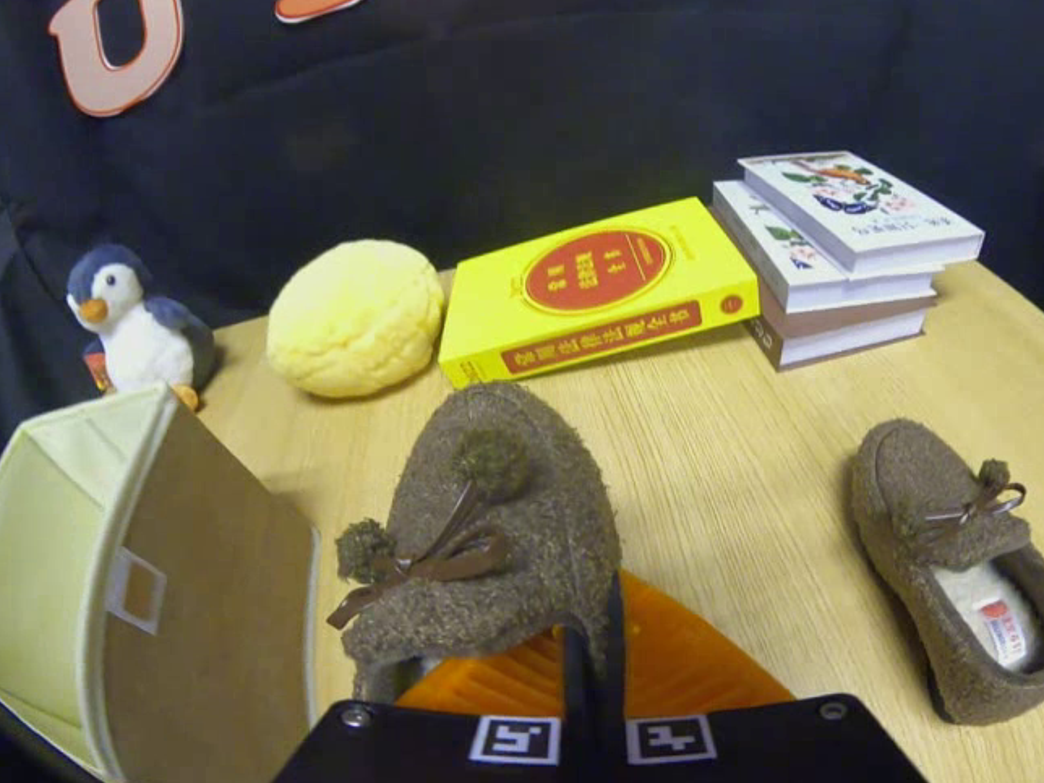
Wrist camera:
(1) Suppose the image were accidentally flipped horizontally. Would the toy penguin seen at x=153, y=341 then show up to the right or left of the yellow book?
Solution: right
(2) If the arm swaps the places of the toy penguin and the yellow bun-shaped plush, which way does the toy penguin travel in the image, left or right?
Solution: right
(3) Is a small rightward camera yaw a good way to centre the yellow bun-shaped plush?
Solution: no
